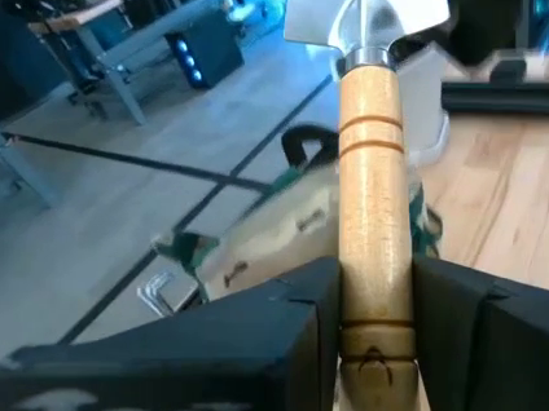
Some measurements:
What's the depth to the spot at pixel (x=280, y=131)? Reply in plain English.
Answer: The depth of the spot at pixel (x=280, y=131) is 2.56 metres.
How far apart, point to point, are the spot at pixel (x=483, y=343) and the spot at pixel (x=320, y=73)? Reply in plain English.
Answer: The spot at pixel (x=320, y=73) lies at a distance from the spot at pixel (x=483, y=343) of about 3.14 metres.
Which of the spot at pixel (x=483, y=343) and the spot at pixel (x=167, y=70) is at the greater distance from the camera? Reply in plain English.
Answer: When the spot at pixel (x=483, y=343) and the spot at pixel (x=167, y=70) are compared by camera distance, the farther is the spot at pixel (x=167, y=70).
